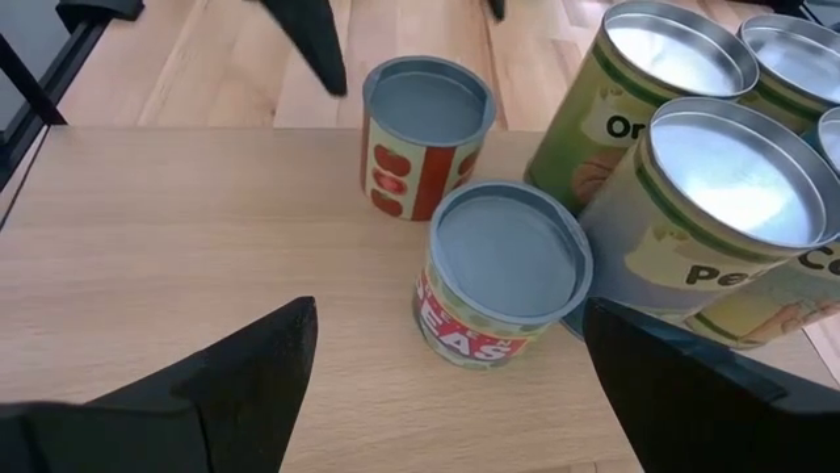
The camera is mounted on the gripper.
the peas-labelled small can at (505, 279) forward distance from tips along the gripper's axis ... 49 mm
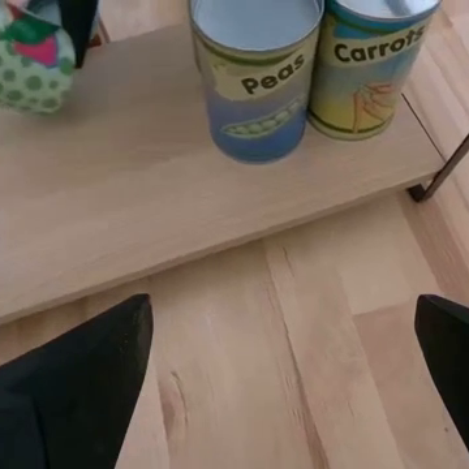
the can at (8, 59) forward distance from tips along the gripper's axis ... 164 mm
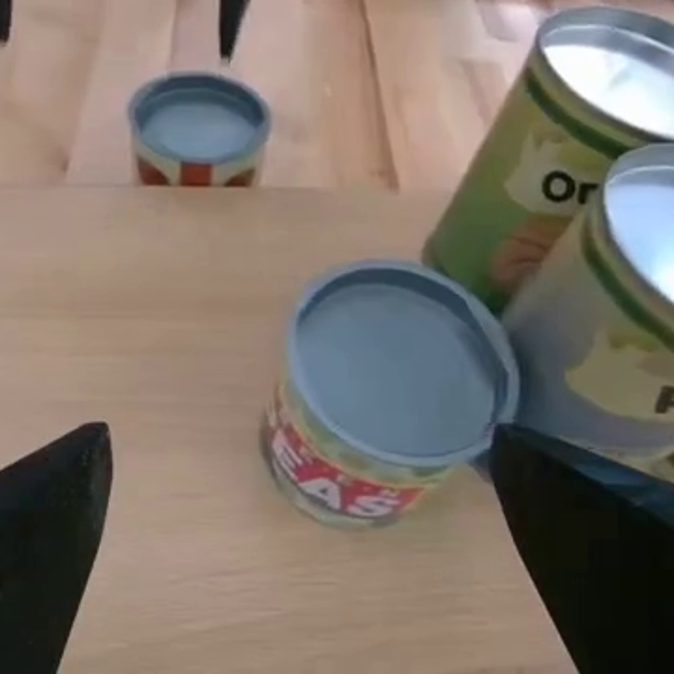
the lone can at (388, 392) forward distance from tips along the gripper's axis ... 51 mm
